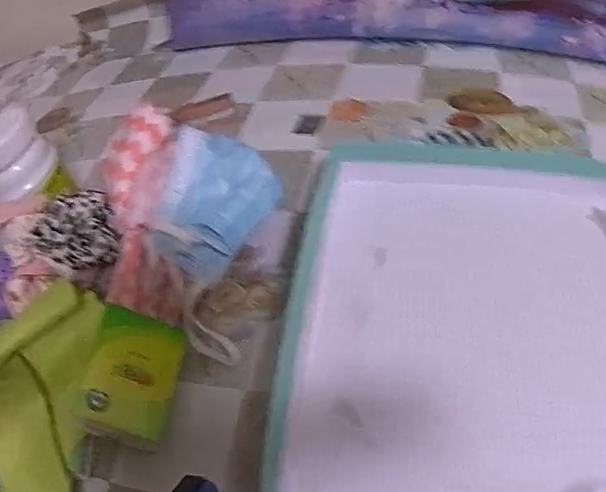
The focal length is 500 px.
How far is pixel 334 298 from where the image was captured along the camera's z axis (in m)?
0.272

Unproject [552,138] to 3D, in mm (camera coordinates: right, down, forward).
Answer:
(179, -86, 333)

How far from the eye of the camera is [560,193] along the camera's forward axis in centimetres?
29.2

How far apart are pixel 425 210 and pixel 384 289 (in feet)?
0.208

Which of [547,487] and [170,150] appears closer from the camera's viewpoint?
[547,487]

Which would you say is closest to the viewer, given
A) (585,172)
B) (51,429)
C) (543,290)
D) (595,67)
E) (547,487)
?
(547,487)

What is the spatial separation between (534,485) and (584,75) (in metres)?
0.369

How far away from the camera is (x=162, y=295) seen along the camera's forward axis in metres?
0.284

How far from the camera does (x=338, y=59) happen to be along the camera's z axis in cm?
44.5

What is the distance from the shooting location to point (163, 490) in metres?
0.223

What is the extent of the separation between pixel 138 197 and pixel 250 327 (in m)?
0.111

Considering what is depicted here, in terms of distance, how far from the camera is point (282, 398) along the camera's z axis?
216 mm

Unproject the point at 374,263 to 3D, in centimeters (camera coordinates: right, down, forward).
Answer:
(4.0, 1.0, 28.2)

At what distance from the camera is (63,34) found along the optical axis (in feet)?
2.149

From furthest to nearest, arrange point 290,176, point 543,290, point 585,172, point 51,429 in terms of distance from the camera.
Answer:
point 290,176, point 585,172, point 543,290, point 51,429

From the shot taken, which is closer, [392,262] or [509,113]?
[392,262]

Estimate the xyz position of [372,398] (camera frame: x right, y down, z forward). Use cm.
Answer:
(3.3, 7.3, 23.1)

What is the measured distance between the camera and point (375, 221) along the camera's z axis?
30.1 cm

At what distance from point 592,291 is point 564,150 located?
128mm

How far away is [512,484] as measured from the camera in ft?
0.622

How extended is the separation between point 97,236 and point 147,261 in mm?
36

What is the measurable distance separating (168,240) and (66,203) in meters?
0.080
